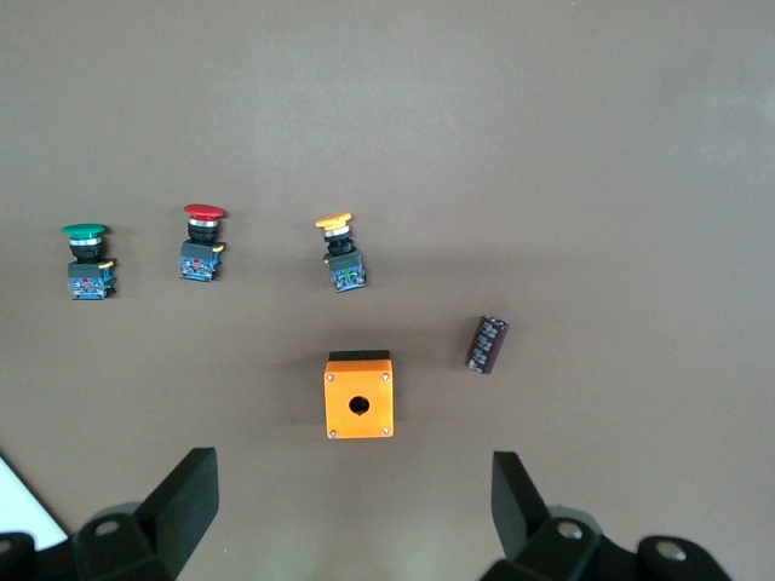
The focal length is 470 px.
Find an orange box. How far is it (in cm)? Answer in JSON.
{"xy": [359, 375], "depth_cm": 49.7}
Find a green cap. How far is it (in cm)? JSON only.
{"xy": [76, 230], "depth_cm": 48.2}
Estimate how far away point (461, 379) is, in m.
0.569
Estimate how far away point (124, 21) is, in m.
0.458
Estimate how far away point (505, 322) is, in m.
0.543
